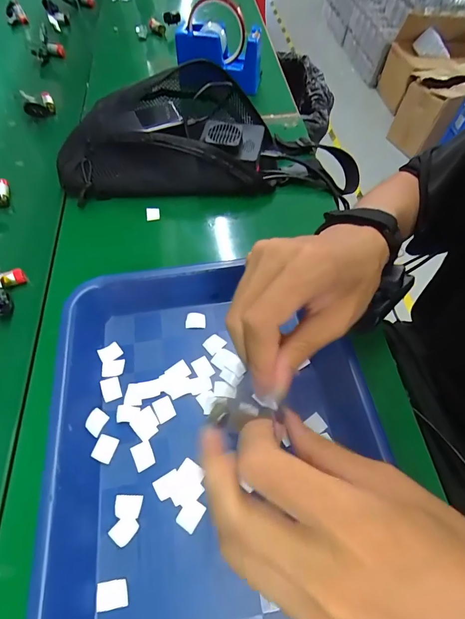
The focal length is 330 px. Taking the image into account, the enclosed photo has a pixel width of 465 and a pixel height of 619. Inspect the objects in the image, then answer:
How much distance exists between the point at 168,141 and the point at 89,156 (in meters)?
0.10

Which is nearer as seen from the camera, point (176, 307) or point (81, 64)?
point (176, 307)

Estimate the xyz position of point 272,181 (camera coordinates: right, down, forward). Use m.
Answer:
(0.051, -0.165, 0.429)

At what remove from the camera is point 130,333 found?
1.082 ft

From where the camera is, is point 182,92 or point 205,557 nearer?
point 205,557

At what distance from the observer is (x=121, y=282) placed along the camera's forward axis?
0.33m

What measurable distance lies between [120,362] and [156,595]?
177 mm

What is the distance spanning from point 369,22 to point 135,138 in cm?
252.6

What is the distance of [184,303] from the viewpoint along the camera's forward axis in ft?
1.12

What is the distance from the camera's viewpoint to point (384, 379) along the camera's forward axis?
0.36 m

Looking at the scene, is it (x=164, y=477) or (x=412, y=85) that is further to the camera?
(x=412, y=85)

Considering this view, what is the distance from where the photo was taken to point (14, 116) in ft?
1.66

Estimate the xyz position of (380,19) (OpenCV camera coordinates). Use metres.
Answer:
(0.896, -1.760, 2.014)

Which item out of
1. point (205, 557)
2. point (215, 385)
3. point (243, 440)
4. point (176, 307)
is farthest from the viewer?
point (176, 307)

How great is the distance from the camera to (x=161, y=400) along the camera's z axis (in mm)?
293

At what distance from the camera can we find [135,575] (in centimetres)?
23.2

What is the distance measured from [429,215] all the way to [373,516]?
300 millimetres

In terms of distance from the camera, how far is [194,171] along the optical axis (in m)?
0.41

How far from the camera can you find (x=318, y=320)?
192 mm

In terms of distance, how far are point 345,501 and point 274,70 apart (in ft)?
2.19

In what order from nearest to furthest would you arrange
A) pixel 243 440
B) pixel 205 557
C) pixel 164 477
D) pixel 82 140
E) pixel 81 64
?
pixel 243 440 < pixel 205 557 < pixel 164 477 < pixel 82 140 < pixel 81 64

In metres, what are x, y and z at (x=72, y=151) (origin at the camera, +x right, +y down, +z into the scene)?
(-0.197, -0.194, 0.408)

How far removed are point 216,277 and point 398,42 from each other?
2.20m
